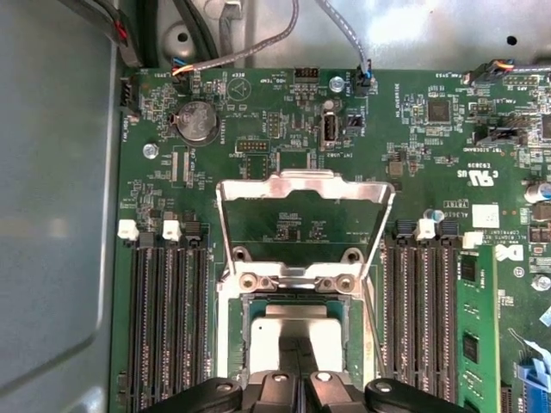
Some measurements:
Question: dist the cpu cover at (x=306, y=182) to the spot at (x=424, y=157)? Reply in plain English.
Answer: Straight-line distance, the cpu cover at (x=306, y=182) to the spot at (x=424, y=157): 3.5in.

Question: dist the spot at (x=300, y=56) to the spot at (x=481, y=144)? Tell me briefly.
Answer: Straight-line distance, the spot at (x=300, y=56) to the spot at (x=481, y=144): 4.2in.

Question: dist the spot at (x=115, y=232) to the spot at (x=57, y=78)? Tell me briefly.
Answer: Straight-line distance, the spot at (x=115, y=232) to the spot at (x=57, y=78): 2.9in.

Question: dist the spot at (x=140, y=84) to the spot at (x=234, y=209)? Tell me briefly.
Answer: Straight-line distance, the spot at (x=140, y=84) to the spot at (x=234, y=209): 3.2in.

Question: Determine whether the cpu cover at (x=306, y=182) is located at a distance greater than 9in from the camera. Return a boolean.
Answer: False

Question: Is the spot at (x=300, y=56) in excess of 4in from the lens? Return a boolean.
Answer: True

Question: What is the depth value of the spot at (x=481, y=144)? Use a full sentence.
Answer: The estimated depth of the spot at (x=481, y=144) from the camera is 6.6in.

